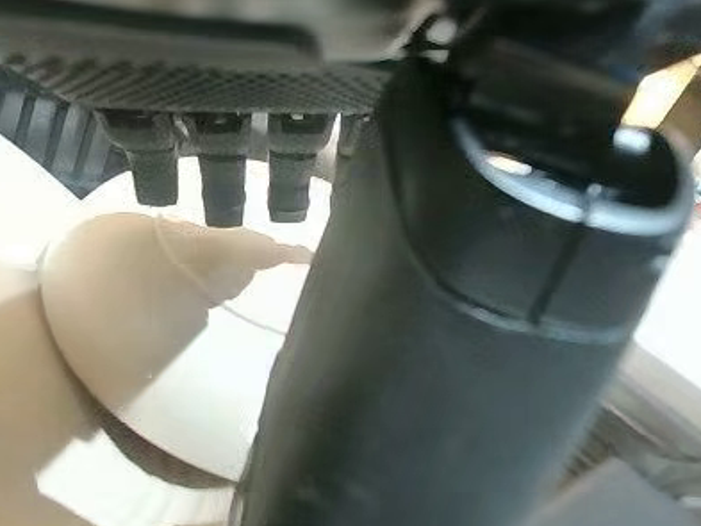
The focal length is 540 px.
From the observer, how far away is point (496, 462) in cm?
6.6

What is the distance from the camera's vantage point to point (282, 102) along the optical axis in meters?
0.08

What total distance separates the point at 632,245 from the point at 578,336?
10 mm

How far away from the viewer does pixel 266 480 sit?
79 mm

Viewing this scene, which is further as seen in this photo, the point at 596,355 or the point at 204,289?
the point at 204,289

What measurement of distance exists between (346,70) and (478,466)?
50mm

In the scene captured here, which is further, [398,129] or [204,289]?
[204,289]

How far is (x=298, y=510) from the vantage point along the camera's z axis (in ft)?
0.24

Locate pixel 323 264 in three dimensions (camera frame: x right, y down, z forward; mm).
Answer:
(-3, 0, 65)

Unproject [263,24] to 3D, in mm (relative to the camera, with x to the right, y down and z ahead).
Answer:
(-9, -25, 56)

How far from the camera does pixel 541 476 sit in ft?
0.23

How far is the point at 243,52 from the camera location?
0.06m

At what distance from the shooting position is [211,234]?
17.2 cm

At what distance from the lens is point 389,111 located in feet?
0.19

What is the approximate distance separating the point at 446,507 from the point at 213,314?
0.11 meters

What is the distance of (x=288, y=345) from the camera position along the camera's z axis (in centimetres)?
7.5

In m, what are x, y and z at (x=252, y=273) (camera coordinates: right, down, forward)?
(-0.031, 0.004, 0.167)

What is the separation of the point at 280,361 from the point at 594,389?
39 mm

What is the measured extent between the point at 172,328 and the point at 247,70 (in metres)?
0.12

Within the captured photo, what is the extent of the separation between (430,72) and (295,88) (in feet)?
0.08
